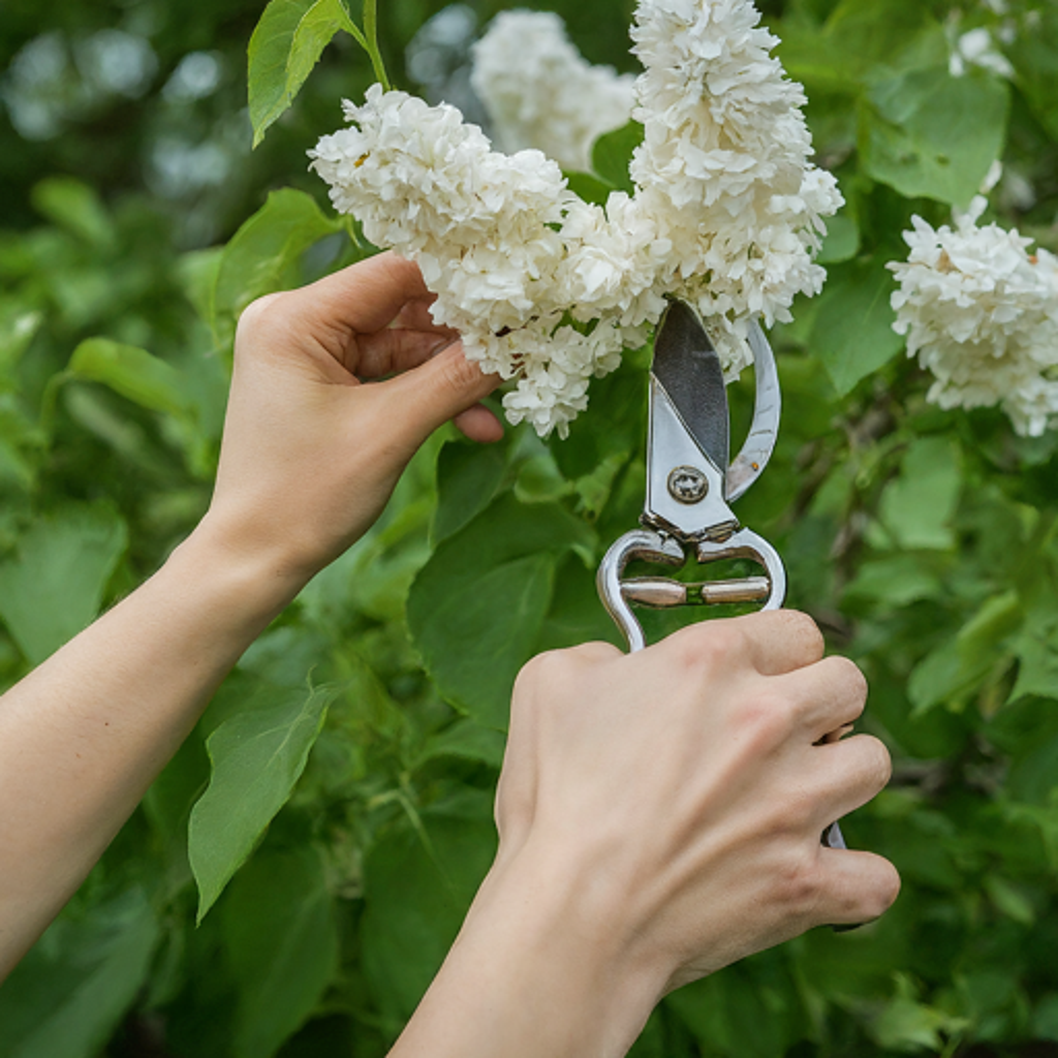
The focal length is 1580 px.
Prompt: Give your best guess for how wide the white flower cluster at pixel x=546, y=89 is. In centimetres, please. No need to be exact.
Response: Around 8cm across.

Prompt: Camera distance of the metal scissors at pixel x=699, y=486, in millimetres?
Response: 510mm or so.

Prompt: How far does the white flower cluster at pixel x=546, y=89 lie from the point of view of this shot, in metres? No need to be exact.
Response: About 0.78m.

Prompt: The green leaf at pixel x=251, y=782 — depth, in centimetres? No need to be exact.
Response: Roughly 48cm.

